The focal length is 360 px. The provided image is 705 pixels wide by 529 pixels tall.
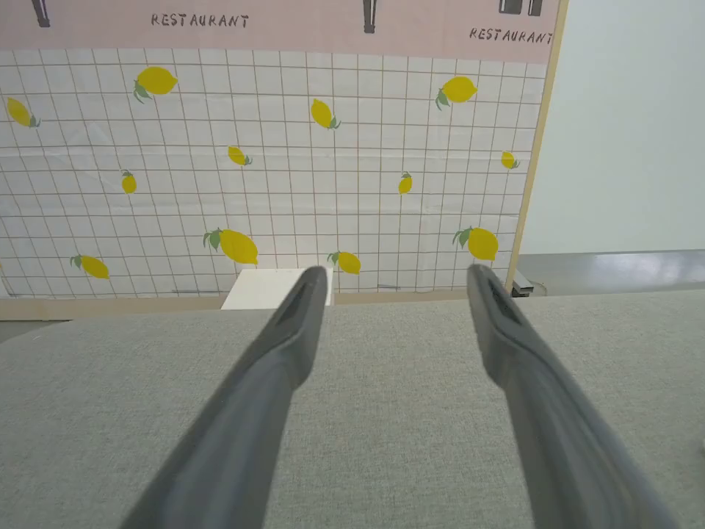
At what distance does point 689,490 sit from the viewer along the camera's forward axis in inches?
7.54

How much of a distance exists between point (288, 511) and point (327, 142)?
2.293 ft

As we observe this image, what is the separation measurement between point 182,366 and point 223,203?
23.10 inches

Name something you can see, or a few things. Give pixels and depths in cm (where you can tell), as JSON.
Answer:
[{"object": "lemon-print tiled panel", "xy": [229, 148], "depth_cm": 77.7}, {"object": "white box", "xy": [277, 289]}]

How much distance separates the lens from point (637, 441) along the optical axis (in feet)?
0.729

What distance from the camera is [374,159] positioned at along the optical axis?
79.2cm

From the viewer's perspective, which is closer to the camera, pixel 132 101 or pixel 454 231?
pixel 132 101

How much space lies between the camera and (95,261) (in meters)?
0.897

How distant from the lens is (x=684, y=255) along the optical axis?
1.195 m

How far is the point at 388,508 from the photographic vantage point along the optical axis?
19.8cm

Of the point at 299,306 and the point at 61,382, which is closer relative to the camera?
the point at 299,306

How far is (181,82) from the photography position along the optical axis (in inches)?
28.09

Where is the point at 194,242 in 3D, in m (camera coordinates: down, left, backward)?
(-0.055, 0.372, -0.880)

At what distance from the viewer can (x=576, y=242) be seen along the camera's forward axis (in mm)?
1105

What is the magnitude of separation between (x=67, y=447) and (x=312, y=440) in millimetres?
160

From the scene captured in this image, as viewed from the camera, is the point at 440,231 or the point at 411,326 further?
the point at 440,231

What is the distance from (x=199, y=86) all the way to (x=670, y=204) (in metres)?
1.358

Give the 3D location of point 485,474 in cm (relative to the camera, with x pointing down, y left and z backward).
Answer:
(12.4, -7.8, -21.0)
